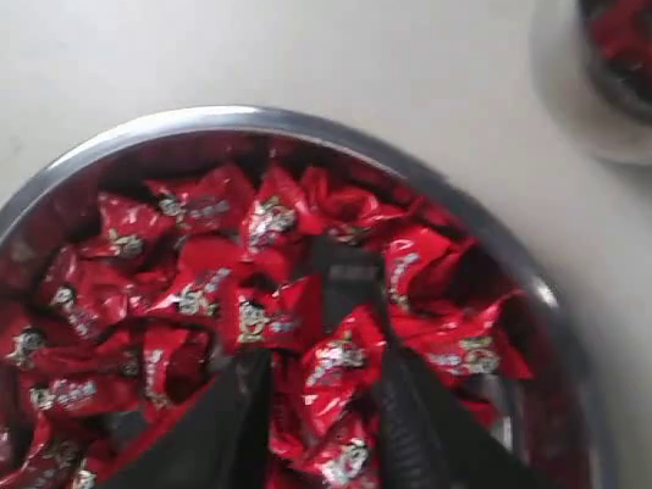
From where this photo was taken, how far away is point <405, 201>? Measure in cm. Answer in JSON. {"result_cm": 20}
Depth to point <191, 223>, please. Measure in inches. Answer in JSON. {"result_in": 9}
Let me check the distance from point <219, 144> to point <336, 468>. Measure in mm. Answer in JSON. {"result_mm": 119}
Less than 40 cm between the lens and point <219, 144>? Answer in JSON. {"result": true}
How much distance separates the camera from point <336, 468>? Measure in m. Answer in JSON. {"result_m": 0.21}
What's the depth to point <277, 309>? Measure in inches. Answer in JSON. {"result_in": 8}
